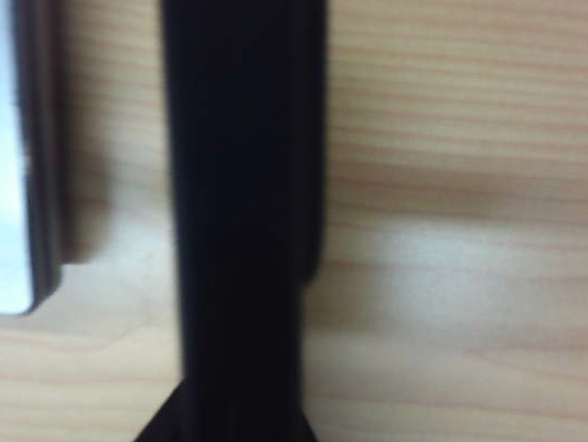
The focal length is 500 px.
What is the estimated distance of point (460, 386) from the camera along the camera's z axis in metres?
0.134

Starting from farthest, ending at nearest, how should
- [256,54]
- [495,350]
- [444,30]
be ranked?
[495,350]
[444,30]
[256,54]

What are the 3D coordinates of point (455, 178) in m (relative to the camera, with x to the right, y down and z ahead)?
(0.037, -0.010, 0.117)

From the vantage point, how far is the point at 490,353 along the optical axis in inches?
5.12

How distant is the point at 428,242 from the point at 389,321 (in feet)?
0.075

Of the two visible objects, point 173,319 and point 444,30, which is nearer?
point 444,30

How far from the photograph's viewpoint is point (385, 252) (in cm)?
12.3

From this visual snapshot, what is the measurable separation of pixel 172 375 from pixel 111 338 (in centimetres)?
1.9

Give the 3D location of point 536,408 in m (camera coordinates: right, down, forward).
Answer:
(0.063, 0.049, 0.135)

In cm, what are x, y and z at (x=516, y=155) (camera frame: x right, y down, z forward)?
(5.0, -1.5, 11.5)

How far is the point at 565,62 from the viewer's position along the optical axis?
0.355 ft

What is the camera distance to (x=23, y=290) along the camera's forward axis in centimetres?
10.9

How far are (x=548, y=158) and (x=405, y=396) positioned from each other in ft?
0.229

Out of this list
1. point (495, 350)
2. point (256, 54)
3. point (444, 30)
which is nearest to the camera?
point (256, 54)

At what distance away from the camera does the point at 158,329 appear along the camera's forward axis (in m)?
0.133

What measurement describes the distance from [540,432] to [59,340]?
0.429 feet

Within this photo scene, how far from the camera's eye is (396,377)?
134 mm

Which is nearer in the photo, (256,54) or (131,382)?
(256,54)

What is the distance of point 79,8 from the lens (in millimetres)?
109

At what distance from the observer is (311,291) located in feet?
0.418

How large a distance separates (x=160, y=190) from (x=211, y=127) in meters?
0.039

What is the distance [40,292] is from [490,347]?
10.8 cm

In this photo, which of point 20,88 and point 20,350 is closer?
point 20,88
